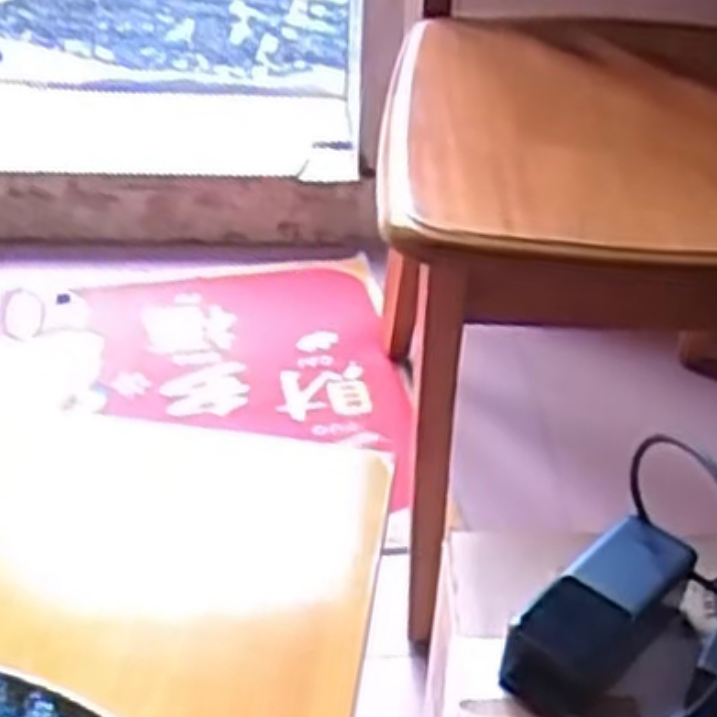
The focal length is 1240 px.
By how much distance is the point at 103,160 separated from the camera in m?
1.890

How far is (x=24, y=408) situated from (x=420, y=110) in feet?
2.081

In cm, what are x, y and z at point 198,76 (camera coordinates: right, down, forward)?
(-24.6, -43.6, 206.4)

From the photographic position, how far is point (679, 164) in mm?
905

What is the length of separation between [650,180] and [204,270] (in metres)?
0.808

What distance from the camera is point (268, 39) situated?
2188 mm

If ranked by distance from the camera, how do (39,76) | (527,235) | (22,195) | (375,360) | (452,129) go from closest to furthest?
(527,235) → (452,129) → (375,360) → (22,195) → (39,76)

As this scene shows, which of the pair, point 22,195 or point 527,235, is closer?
point 527,235

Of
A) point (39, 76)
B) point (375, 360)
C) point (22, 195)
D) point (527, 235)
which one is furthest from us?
point (39, 76)

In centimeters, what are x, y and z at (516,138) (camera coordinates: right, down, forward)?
(11.6, -15.8, 92.4)

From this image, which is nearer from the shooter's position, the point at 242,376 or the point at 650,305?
the point at 650,305

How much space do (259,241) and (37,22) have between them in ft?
2.660

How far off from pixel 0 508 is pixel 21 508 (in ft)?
0.086

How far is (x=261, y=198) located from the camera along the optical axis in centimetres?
161.8

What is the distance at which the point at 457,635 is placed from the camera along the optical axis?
71.8cm

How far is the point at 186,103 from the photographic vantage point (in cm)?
179.2

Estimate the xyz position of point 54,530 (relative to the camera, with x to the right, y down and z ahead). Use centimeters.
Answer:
(-36.4, 20.9, 150.9)

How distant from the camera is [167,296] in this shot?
1522 mm

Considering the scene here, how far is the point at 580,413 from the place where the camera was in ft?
4.431

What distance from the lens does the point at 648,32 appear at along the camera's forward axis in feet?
3.703

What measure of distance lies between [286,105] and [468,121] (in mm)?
859

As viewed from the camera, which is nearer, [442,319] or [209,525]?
[442,319]

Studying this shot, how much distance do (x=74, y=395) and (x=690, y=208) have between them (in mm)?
755
